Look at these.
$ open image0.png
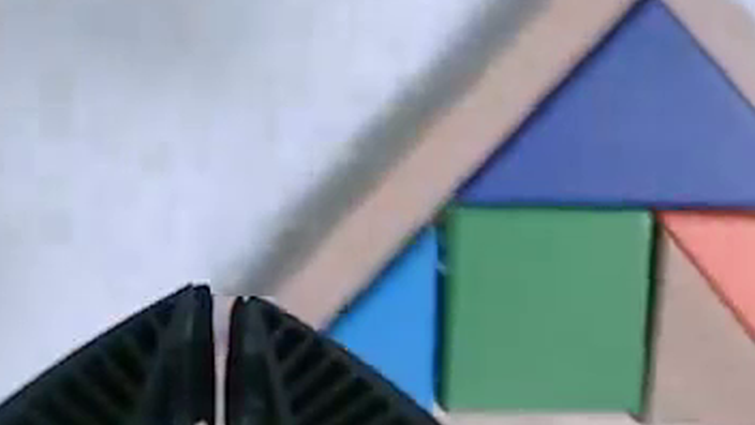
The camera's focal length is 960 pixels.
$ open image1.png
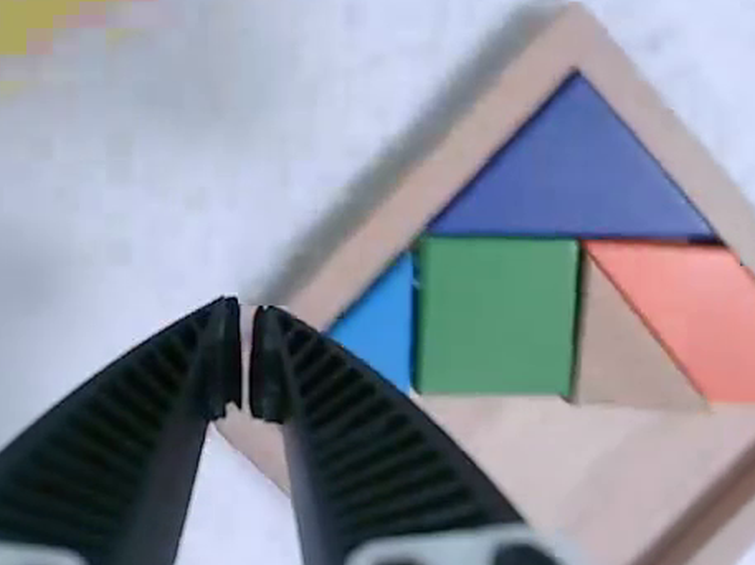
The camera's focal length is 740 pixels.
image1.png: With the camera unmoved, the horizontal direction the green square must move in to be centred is left.
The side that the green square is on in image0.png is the right.
